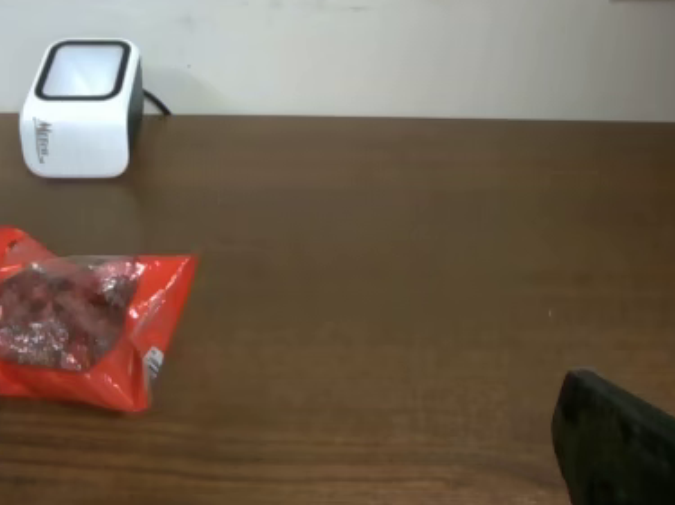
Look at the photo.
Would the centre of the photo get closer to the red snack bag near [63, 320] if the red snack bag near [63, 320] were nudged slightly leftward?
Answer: no
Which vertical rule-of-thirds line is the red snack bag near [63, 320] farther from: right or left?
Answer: right
